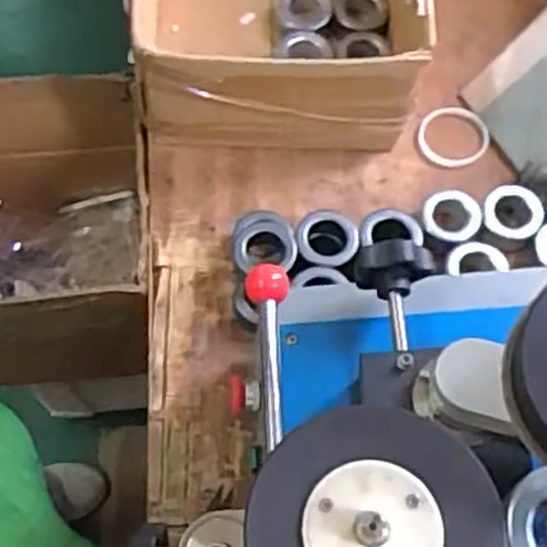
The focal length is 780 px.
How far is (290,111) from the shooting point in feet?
2.892

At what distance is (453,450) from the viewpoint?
1.345 ft

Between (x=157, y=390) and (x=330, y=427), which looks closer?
(x=330, y=427)

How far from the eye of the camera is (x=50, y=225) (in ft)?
4.022

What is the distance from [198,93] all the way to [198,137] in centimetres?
10.3

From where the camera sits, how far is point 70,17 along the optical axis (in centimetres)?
182.0

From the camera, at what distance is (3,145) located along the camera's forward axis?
110.7 centimetres

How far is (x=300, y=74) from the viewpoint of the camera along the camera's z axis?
825 mm

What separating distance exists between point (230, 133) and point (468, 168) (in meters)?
0.299

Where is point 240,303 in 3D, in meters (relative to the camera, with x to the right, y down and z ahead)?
(-0.037, 0.034, 0.887)

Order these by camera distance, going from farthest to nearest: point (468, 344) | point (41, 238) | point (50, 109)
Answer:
point (41, 238), point (50, 109), point (468, 344)

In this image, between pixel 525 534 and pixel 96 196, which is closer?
pixel 525 534

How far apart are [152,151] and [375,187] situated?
0.915ft

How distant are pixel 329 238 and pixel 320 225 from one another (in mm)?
20

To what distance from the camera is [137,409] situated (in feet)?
4.702

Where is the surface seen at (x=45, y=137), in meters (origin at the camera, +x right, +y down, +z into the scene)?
(-0.324, -0.193, 1.104)

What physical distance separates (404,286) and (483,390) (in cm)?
13.2

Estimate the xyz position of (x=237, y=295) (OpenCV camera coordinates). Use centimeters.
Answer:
(-4.2, 2.6, 89.7)

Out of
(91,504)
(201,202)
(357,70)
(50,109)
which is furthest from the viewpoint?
(91,504)

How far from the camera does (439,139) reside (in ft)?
3.297

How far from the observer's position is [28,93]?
3.357ft

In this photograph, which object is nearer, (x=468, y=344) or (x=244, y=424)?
(x=468, y=344)

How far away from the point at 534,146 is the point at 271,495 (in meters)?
0.684
